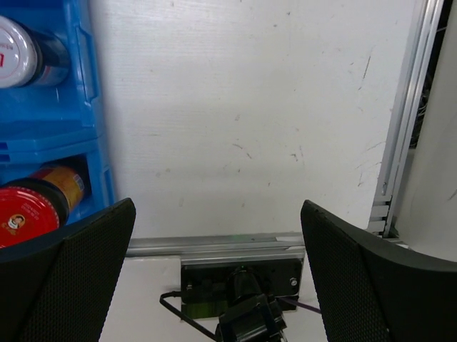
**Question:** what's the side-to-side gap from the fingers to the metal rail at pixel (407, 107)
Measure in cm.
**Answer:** 28.4 cm right.

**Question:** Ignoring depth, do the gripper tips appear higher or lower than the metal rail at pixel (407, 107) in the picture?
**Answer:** Lower.

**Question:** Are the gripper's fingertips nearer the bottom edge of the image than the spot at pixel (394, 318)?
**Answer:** No.

